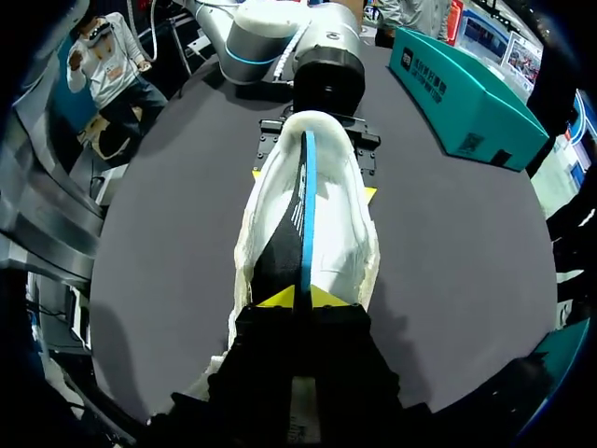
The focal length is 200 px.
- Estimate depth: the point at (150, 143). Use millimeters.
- ~311 mm.
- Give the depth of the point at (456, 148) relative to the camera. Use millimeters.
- ~239 mm.
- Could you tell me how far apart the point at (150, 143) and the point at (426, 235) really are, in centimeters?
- ~51.9 cm.
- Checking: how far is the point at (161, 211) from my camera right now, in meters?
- ~0.234 m.
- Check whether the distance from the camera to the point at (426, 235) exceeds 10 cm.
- Yes.
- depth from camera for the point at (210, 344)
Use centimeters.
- ~15.9 cm.
